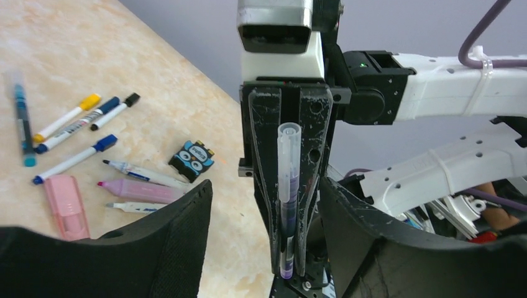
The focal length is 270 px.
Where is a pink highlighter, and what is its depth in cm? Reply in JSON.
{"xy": [145, 192], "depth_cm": 33.3}
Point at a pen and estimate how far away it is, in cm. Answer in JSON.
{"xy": [74, 127], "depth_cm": 32.9}
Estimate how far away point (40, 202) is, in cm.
26.7
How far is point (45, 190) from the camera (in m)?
0.275
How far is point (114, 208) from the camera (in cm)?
31.0
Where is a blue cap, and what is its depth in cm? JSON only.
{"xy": [107, 142], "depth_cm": 34.2}
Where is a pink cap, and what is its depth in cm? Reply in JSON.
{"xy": [64, 198], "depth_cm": 27.0}
